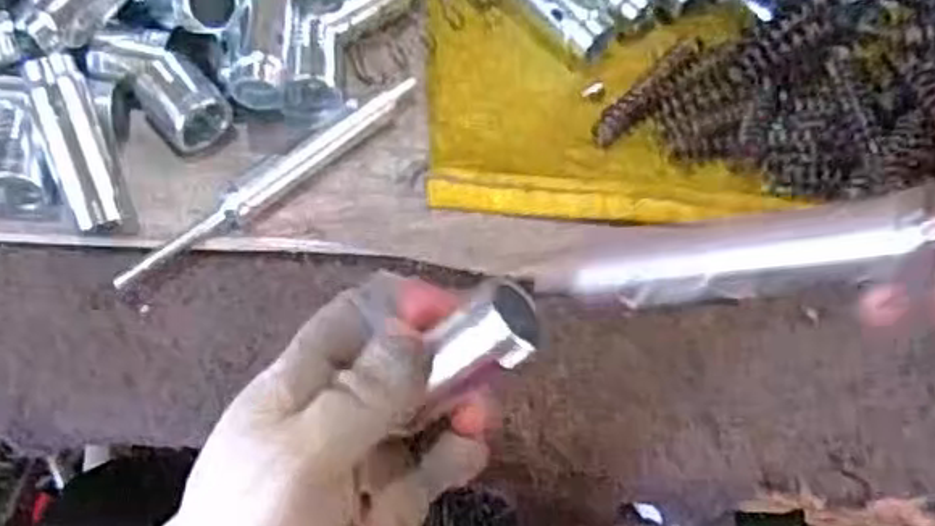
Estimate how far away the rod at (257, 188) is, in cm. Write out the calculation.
Edges: (117, 294), (415, 86)
Physical span ≈ 15.3 cm
Span in pixels = √((415 - 117)² + (294 - 86)²) = 363 px
Focal length ≈ 970 px
Distance from the camera = focal length · physical span / span in pixels = 970 · 15.3 / 363 = 40.9 cm
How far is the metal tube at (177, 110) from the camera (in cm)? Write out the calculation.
Edges: (146, 59), (218, 147)
Physical span ≈ 4.9 cm
Span in pixels = √((218 - 146)² + (147 - 59)²) = 114 px
Distance from the camera = focal length · physical span / span in pixels = 970 · 4.9 / 114 = 41.7 cm
